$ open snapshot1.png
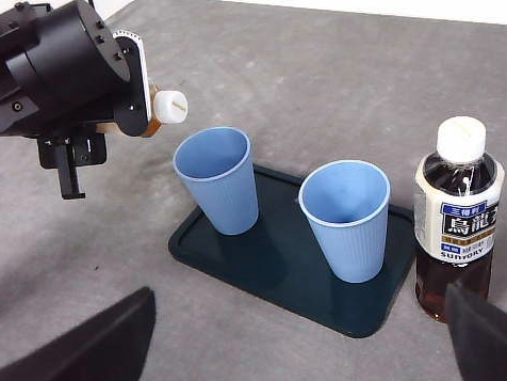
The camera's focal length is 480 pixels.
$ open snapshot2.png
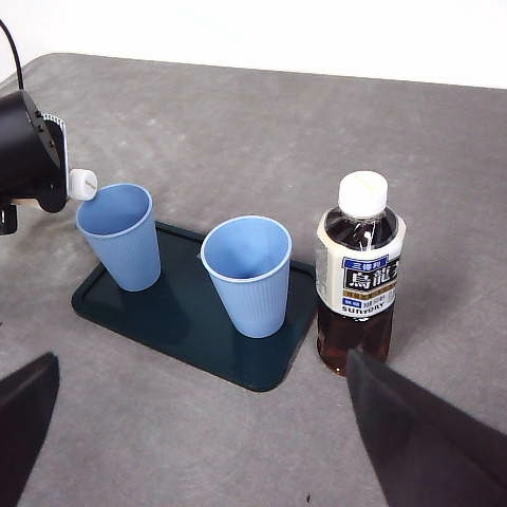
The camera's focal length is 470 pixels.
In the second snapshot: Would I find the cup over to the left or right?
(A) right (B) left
(B) left
